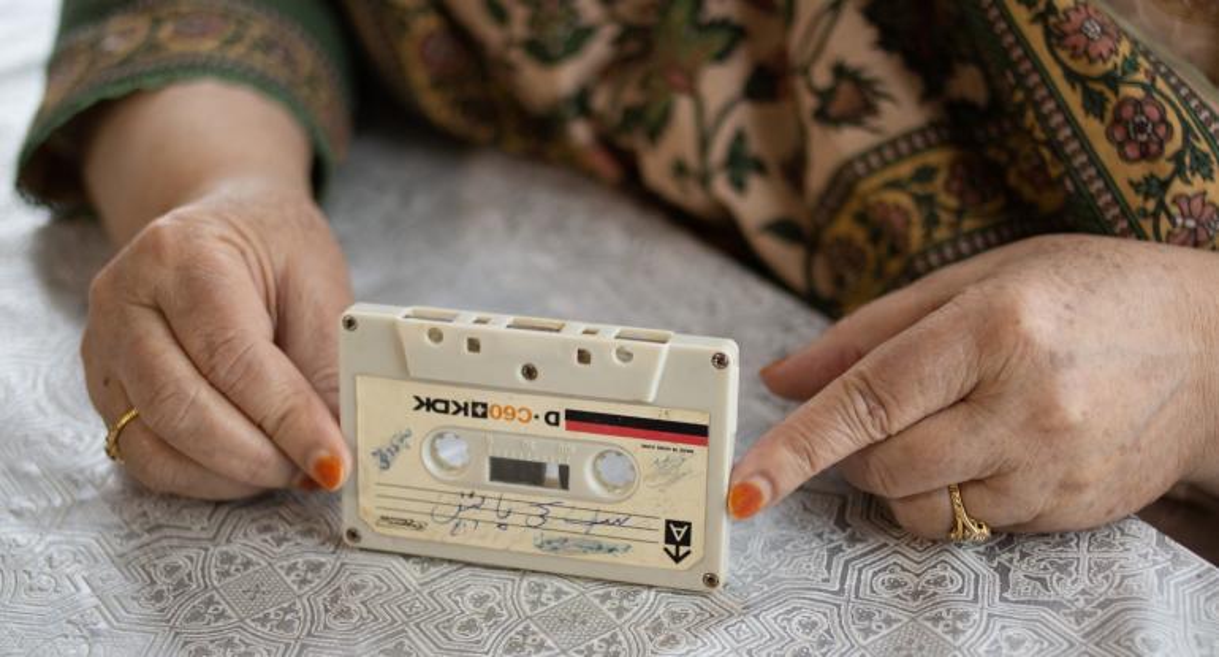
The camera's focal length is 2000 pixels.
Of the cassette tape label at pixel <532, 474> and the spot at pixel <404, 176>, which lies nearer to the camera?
The cassette tape label at pixel <532, 474> is closer to the camera.
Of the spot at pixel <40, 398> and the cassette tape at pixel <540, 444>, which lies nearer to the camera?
The cassette tape at pixel <540, 444> is closer to the camera.
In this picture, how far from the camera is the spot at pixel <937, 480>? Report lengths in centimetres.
It's roughly 50.9 centimetres from the lens.
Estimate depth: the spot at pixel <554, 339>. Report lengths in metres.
Somewhere near 0.494 metres.
